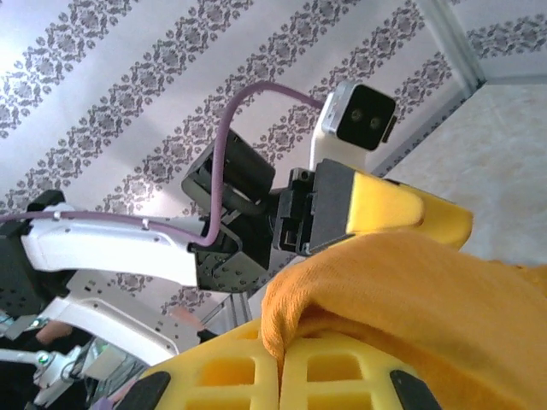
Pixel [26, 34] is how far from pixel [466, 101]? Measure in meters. 0.868 m.
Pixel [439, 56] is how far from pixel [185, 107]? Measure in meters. 0.578 m.
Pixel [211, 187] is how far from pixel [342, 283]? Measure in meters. 0.217 m.
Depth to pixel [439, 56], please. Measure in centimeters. 75.7 cm.
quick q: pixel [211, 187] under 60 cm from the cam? Yes.
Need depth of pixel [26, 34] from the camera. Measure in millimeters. 586 mm.
